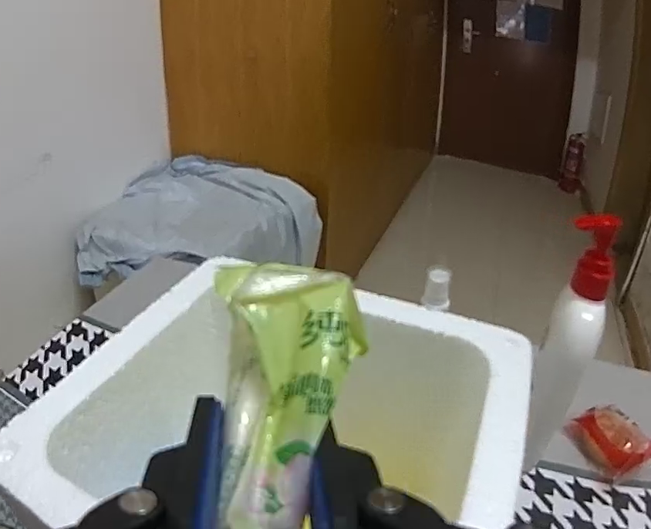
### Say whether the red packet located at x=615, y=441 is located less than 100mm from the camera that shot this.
no

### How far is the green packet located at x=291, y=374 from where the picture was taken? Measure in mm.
105mm

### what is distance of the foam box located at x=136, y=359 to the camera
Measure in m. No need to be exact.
0.19m

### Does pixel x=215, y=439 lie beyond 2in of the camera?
yes

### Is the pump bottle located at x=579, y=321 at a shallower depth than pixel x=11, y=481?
no

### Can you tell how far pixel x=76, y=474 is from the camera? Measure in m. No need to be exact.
0.16m

